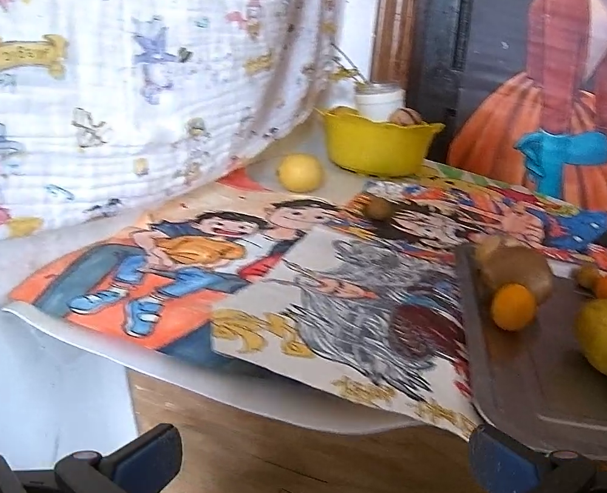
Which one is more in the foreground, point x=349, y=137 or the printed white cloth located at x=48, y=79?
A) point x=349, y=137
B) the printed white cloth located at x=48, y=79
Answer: B
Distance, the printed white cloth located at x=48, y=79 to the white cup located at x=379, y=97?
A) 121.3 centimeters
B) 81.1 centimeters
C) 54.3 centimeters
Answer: C
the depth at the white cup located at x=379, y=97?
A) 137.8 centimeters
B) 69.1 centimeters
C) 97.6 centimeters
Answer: B
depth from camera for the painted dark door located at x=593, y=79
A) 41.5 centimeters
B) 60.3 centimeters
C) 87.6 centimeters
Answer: C
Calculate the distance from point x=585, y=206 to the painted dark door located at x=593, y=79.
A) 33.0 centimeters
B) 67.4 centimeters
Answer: A
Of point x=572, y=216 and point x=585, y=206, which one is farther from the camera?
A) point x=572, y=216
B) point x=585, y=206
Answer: B
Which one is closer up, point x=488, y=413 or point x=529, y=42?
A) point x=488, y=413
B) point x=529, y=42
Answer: A
